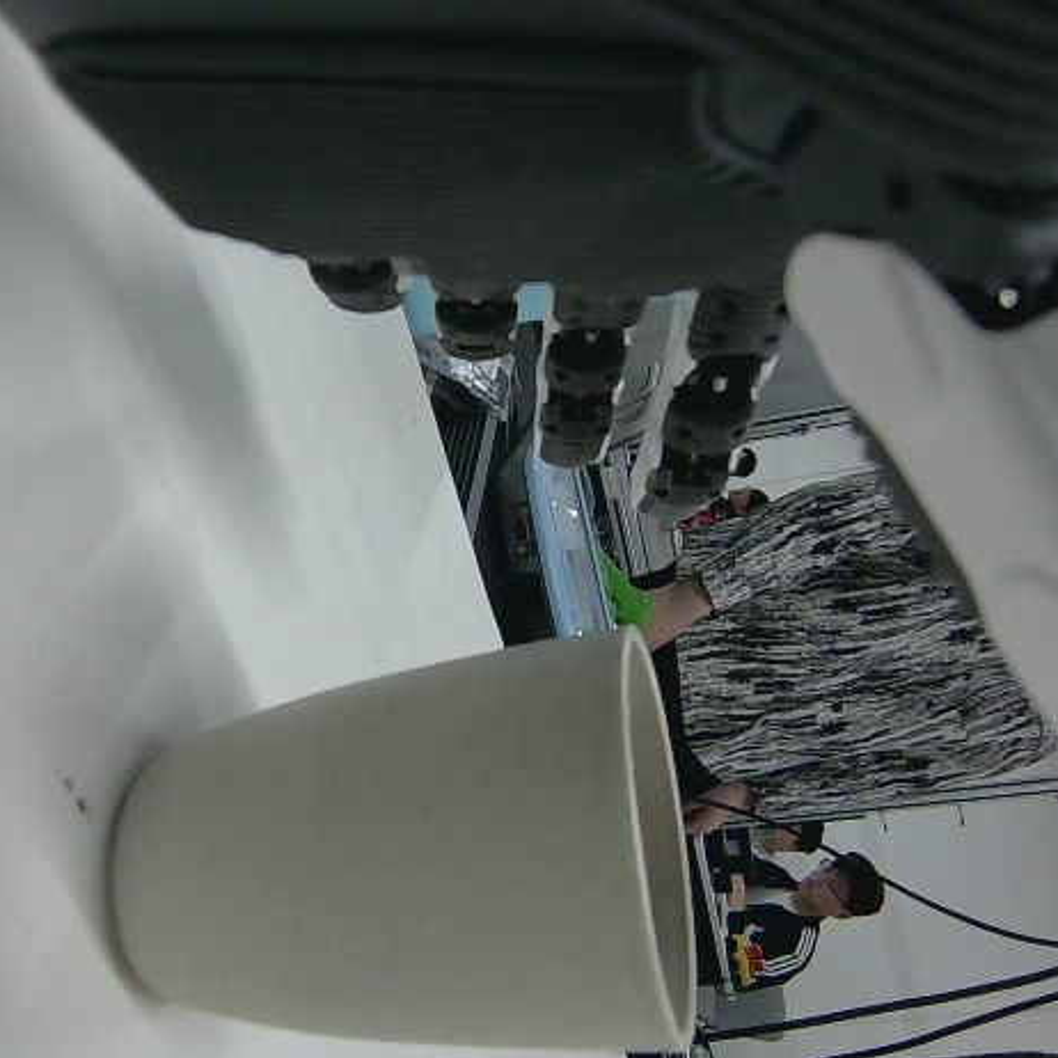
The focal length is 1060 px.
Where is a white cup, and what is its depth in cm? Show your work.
Location: (429, 853)
Edges: (376, 681), (417, 1041)
Size in pixels = sqrt((417 - 376)^2 + (1041 - 681)^2) = 362 px
Real size ≈ 6.4 cm
Depth = focal length * real size / size in pixels = 1060 * 6.4 / 362 = 18.7 cm
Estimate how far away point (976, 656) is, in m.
1.40
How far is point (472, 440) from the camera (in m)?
0.69
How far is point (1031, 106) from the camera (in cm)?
6.3
